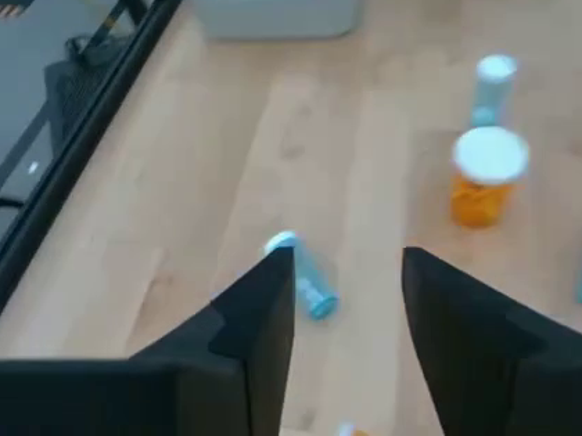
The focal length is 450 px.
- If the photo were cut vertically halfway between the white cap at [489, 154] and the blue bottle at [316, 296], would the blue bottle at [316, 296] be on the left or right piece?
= left
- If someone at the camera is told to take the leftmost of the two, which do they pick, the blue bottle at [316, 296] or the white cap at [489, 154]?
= the blue bottle
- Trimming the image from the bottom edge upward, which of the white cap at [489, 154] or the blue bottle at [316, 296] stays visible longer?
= the white cap
